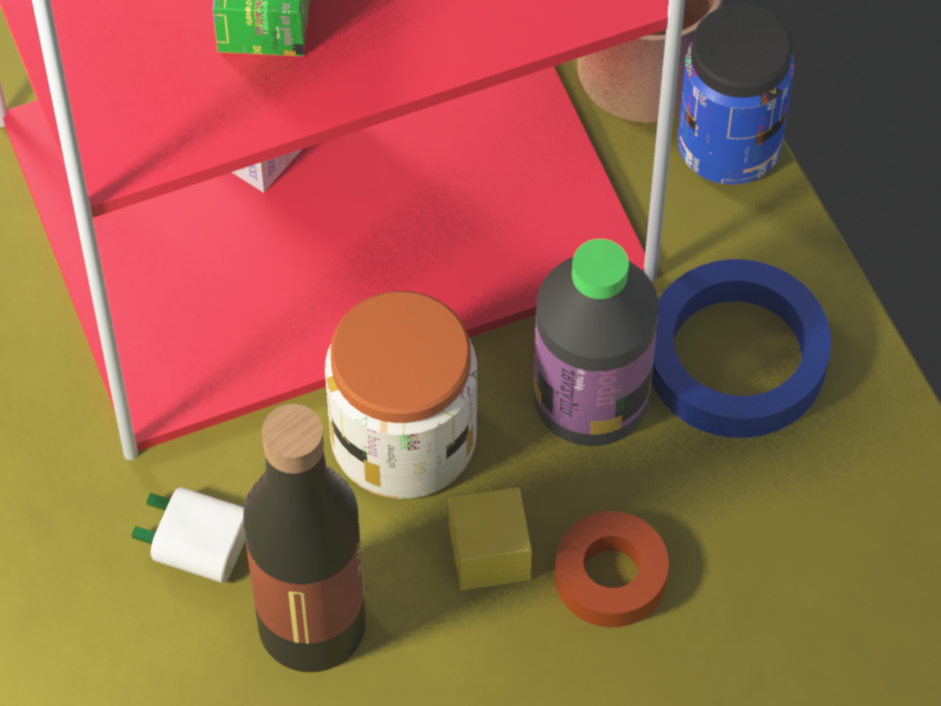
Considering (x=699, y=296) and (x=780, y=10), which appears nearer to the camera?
(x=699, y=296)

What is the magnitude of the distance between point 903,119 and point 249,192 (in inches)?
49.83

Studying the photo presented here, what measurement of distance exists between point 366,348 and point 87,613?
21.8 cm

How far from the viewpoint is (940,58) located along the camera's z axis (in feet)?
10.222

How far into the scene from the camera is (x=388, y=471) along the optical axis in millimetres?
1822

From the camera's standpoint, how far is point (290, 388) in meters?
1.880

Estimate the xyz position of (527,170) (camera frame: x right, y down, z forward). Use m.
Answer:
(0.034, -0.109, 1.951)

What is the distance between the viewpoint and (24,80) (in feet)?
6.544

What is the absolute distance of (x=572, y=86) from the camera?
1.993 meters

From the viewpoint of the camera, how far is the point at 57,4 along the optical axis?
1697mm

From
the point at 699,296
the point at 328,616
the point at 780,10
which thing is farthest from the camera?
the point at 780,10

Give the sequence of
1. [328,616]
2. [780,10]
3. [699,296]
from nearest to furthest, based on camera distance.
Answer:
[328,616] < [699,296] < [780,10]

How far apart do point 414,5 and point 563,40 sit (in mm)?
80

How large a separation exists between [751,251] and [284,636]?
0.380 meters

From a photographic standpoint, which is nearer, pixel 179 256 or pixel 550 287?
pixel 550 287

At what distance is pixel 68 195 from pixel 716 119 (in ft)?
1.267

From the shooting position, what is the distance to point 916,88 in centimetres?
309.9

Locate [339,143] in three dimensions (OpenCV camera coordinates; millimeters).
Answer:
(-78, -125, 1960)

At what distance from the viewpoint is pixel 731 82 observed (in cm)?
186.5

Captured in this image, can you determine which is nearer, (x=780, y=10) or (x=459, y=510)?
(x=459, y=510)

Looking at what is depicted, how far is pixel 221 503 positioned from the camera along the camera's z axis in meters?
1.831

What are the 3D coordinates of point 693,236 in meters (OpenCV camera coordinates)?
(0.132, -0.069, 1.941)

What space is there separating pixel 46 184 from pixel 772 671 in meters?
0.521
